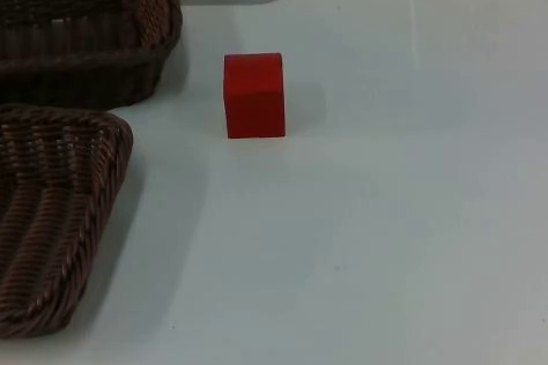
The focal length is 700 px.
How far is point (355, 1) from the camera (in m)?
0.71
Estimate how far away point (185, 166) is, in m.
0.57
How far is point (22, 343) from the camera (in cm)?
47.2
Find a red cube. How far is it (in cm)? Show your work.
Pixel: (254, 80)
Endpoints: (252, 54), (255, 136)
Size in pixels = √((255 - 252)² + (136 - 54)²) = 82 px
True size ≈ 6.6 cm
Depth = focal length × true size / size in pixels = 700 × 6.6 / 82 = 56.3 cm
